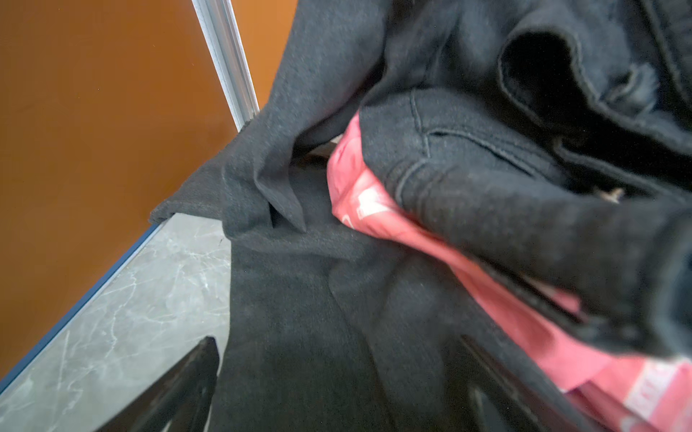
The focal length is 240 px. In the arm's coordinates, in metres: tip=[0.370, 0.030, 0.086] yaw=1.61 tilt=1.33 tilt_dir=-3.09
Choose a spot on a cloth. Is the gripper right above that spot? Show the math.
Cloth: pixel (611, 377)
Spot straight below the gripper: (344, 404)
Gap right in the image ≈ 0.096 m
Gap up in the image ≈ -0.010 m (as if seen from straight overhead; perspective puts the point's pixel above the landing spot)
Image right, in the arm's axes = (cos(yaw), sin(yaw)) = (cos(1.61), sin(1.61)) = (-0.039, 0.999)
Image up, in the arm's axes = (-sin(yaw), cos(yaw)) = (-0.999, -0.039)
Move = gap right × image right + gap up × image up = 0.096 × (-0.039, 0.999) + (-0.010) × (-0.999, -0.039) = (0.006, 0.096) m
Target = tip + move = (0.370, 0.030) + (0.006, 0.096) = (0.376, 0.126) m
Distance to move = √(0.006² + 0.096²) = 0.096 m
Lined up (within 0.02 m)? 0.096 ≥ 0.02, so no
